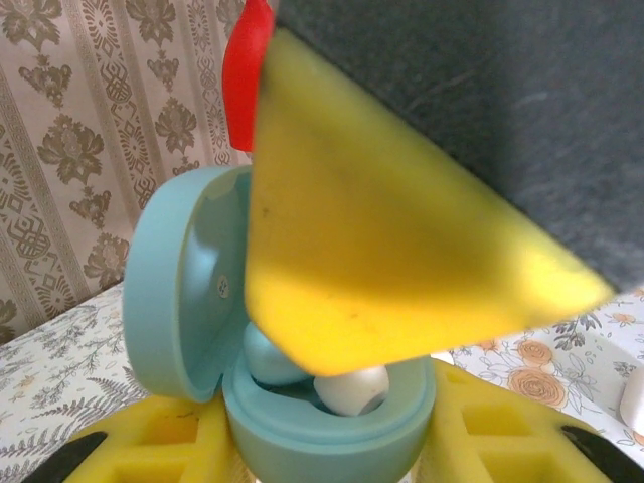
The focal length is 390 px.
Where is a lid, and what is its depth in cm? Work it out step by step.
Pixel: (195, 326)
Opposite edges: (184, 397), (187, 172)
Apparent size = sqrt((187 - 184)^2 + (397 - 172)^2) = 225 px
True size ≈ 3.6 cm
Depth = focal length * true size / apparent size = 390 * 3.6 / 225 = 6.2 cm
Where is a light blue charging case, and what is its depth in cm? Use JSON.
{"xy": [171, 344], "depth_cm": 5.2}
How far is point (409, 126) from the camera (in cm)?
3.2
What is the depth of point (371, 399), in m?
0.062
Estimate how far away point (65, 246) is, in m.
0.429
